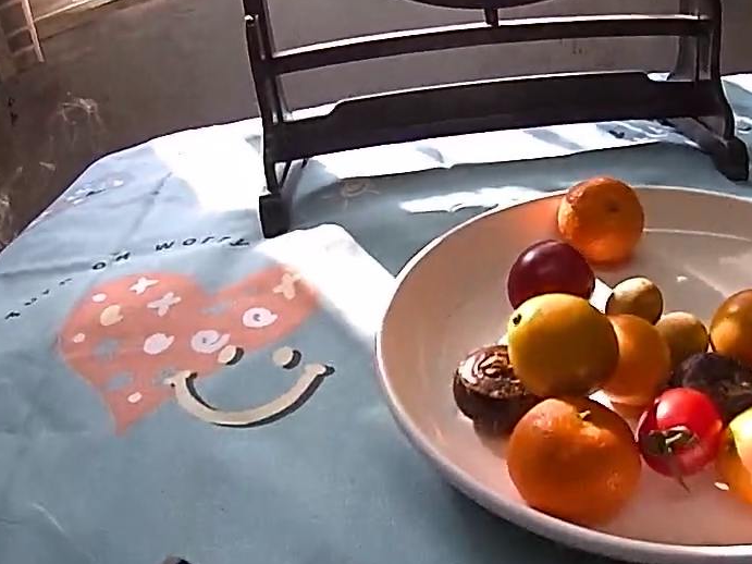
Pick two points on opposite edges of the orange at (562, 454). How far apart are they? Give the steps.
Real span ≈ 4.5 cm
Endpoints: (512, 431), (637, 489)
Span in pixels = √((637 - 512)² + (489 - 431)²) = 138 px
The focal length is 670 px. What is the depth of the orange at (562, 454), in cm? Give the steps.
Distance from the camera = focal length × real span / span in pixels = 670 × 4.5 / 138 = 21.8 cm
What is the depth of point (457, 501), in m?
0.24
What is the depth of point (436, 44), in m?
0.45
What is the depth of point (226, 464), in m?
0.27
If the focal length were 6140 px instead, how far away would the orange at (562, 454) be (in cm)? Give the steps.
Distance from the camera = focal length × real span / span in pixels = 6140 × 4.5 / 138 = 200.2 cm
